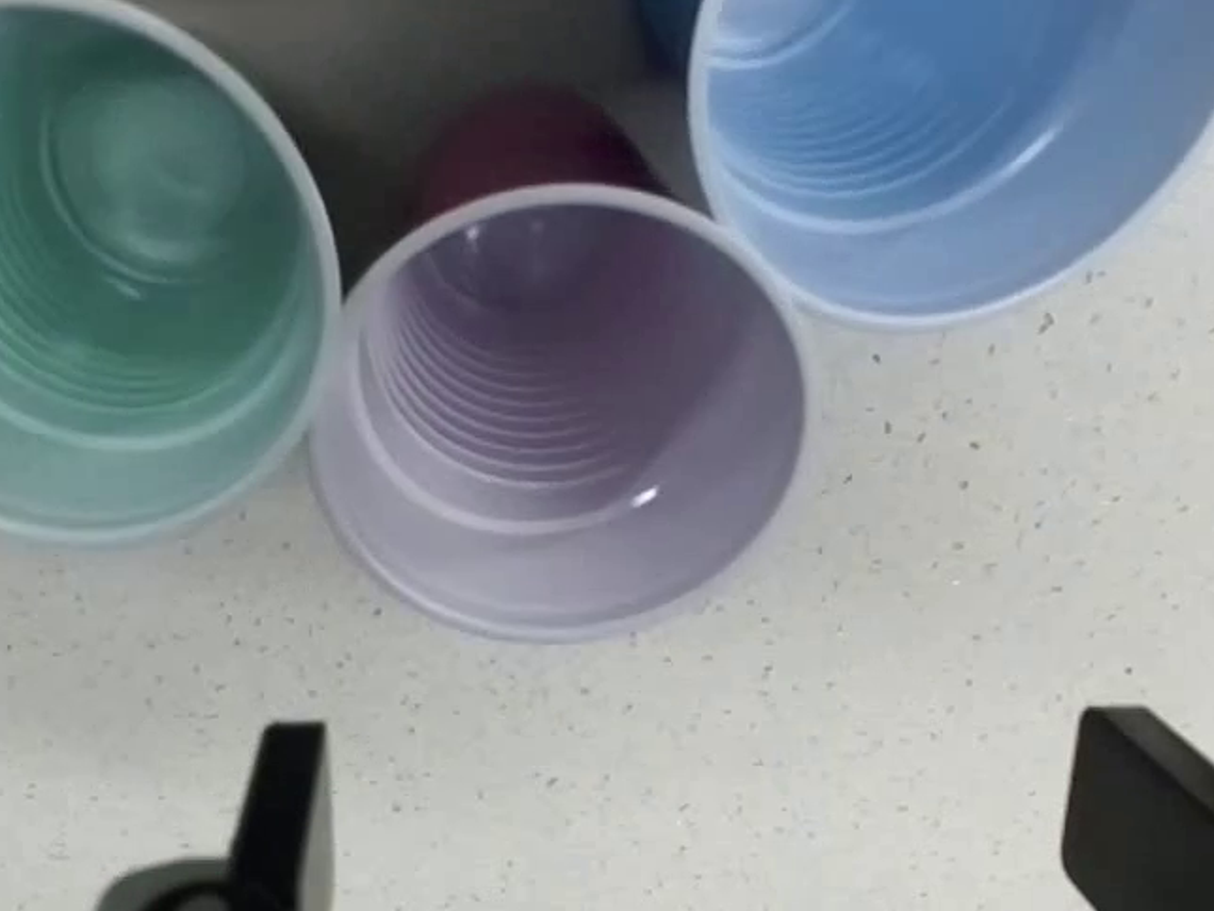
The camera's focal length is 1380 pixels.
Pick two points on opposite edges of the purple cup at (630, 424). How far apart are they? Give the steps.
Physical size ≈ 8.9 cm
Opposite edges: (333, 363), (800, 460)
Size in the image = √((800 − 333)² + (460 − 363)²) = 477 px
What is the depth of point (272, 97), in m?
0.33
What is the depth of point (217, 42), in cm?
31.7
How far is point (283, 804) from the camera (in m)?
0.14
